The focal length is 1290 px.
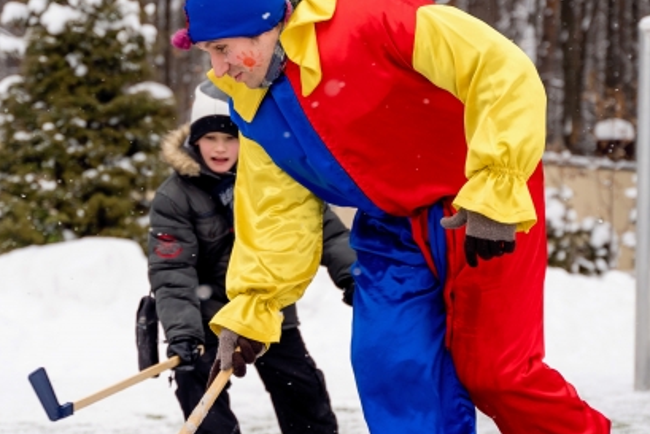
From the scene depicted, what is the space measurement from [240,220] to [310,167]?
1.08 ft

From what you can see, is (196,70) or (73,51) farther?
(196,70)

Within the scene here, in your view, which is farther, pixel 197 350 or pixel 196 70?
pixel 196 70

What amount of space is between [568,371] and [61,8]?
5.21 m

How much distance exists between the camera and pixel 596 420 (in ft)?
9.91

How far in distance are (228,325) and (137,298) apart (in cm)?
611

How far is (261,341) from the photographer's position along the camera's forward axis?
10.9 ft

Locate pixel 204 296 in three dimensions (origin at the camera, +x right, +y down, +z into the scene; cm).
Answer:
(-39, 25, 414)

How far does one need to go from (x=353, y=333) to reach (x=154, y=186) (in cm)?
772

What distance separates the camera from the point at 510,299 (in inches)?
115

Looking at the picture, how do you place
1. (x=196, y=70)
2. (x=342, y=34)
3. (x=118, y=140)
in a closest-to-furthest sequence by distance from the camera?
(x=342, y=34), (x=118, y=140), (x=196, y=70)

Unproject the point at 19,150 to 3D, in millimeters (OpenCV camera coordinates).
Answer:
(-2470, -541, 10513)

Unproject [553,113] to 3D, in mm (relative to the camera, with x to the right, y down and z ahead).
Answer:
(4813, -2172, 27159)

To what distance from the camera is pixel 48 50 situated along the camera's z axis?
1068 centimetres

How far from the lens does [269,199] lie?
3.23m

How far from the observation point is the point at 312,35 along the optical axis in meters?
2.96

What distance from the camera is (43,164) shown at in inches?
411

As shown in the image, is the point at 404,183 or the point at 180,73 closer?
the point at 404,183

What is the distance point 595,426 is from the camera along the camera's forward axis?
3.00 m

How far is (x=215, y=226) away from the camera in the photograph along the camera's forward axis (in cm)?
412

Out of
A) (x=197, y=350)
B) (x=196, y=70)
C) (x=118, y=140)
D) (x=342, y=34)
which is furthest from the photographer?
(x=196, y=70)

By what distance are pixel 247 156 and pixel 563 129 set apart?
19.8 metres

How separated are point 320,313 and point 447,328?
6260 mm
